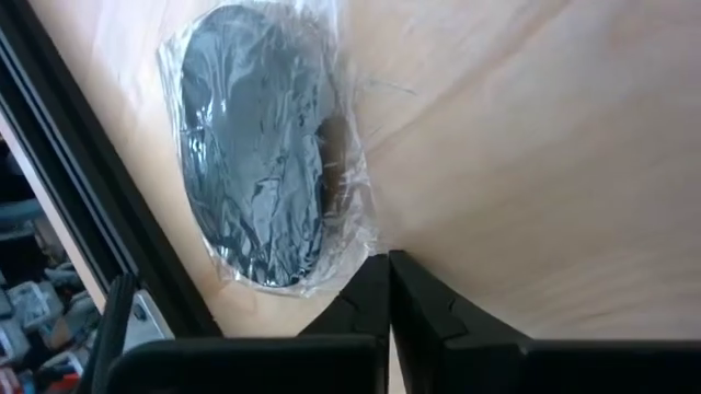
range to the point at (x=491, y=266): 9.0 cm
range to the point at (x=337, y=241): 11.6 cm
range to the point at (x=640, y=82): 6.3 cm
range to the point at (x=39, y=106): 19.4 cm
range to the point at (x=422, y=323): 6.9 cm
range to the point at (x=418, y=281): 8.2 cm
